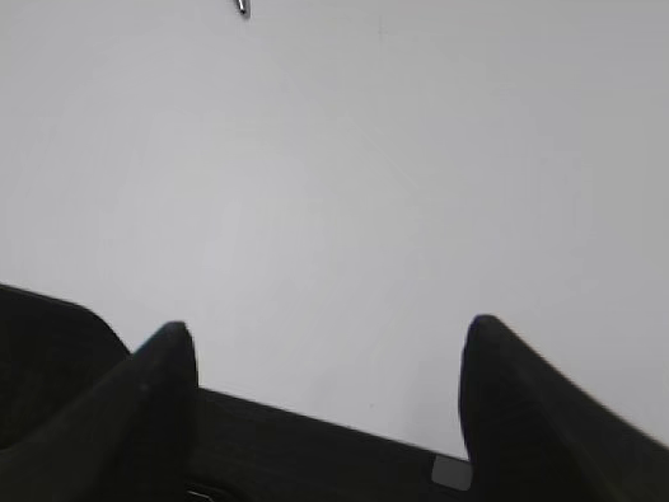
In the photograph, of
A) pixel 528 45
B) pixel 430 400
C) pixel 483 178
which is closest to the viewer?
pixel 430 400

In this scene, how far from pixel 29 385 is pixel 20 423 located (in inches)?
2.41

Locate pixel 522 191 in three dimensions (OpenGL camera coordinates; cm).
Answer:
(10.4, 3.3, -34.5)

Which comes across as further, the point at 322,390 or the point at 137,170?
the point at 137,170

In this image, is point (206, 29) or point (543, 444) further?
point (206, 29)

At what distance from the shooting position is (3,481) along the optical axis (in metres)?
0.071

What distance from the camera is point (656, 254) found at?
333 mm

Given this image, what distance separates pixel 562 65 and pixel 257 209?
0.202m

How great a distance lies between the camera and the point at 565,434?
8.0cm

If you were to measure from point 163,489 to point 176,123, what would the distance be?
0.288 metres

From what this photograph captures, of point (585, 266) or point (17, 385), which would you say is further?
point (17, 385)

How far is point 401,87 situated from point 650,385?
0.209m

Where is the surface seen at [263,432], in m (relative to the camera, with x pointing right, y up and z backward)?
(-0.114, -0.294, -1.023)

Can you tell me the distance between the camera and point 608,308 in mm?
324

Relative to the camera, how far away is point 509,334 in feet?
0.360

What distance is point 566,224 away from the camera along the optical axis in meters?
0.339

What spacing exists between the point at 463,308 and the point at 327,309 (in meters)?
0.070

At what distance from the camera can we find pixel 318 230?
33.7cm

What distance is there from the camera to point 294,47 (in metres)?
0.376

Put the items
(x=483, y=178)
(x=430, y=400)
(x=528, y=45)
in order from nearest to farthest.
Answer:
(x=430, y=400)
(x=483, y=178)
(x=528, y=45)

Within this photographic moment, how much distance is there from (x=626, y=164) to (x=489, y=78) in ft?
0.303

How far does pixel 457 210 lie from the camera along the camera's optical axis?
341 mm

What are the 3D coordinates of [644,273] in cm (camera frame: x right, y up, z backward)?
(16.3, -1.2, -33.0)
